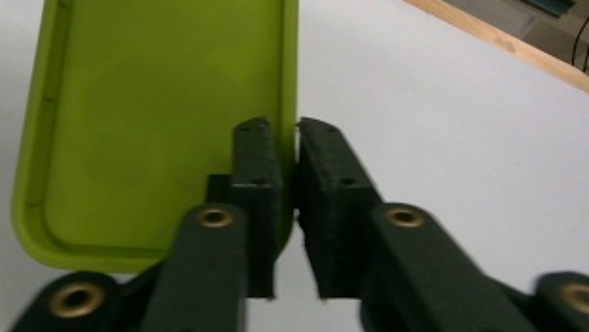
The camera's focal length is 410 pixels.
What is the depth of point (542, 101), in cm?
33.1
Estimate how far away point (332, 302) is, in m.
0.174
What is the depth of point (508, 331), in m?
0.045
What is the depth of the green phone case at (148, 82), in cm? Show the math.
Physical span ≈ 6.5 cm
Opposite edges: (33, 79), (294, 88)
Span in the image = √((294 − 33)² + (88 − 79)²) = 261 px
Distance = focal length × physical span ÷ span in the image = 410 × 6.5 ÷ 261 = 10.2 cm
